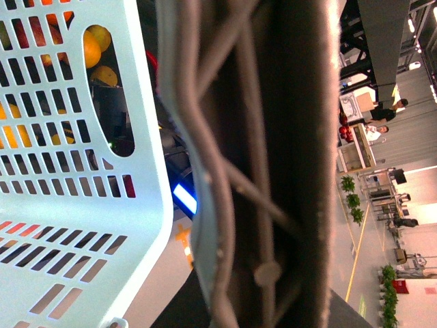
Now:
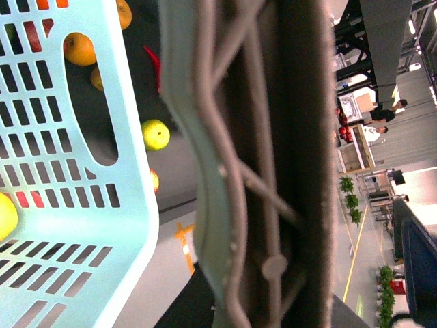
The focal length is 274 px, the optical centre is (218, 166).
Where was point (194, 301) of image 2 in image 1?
on the gripper
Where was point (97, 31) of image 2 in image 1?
moved
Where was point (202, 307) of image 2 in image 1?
on the gripper
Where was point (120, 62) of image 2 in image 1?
moved
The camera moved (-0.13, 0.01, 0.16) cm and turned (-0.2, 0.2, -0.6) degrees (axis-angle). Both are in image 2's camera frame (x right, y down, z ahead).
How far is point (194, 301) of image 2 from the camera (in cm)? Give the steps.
Match in image 1: it moves with the camera, so can't triangulate
Estimated depth ≈ 6.6 cm
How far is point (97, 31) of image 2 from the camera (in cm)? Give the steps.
Match in image 1: it moved, so can't triangulate
Estimated depth ≈ 19.9 cm
